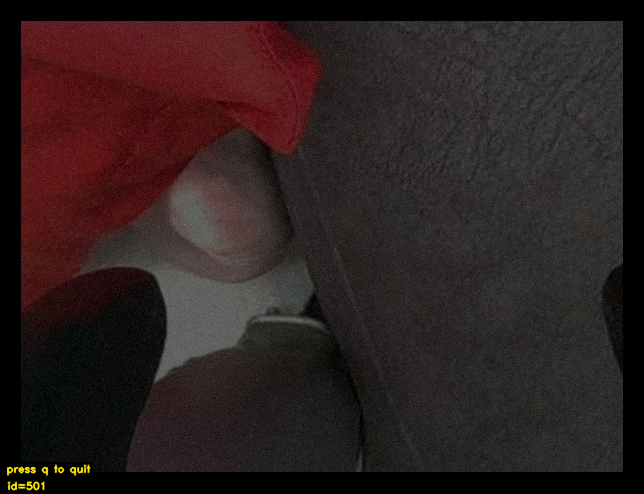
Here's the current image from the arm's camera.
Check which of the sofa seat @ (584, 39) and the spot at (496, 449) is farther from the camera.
spot at (496, 449)
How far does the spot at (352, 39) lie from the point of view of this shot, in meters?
0.193
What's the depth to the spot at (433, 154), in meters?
0.192
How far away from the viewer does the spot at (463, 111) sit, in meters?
0.187
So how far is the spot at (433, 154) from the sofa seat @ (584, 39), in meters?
0.047
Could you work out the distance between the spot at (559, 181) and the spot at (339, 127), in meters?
0.062
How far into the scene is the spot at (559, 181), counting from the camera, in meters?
0.181
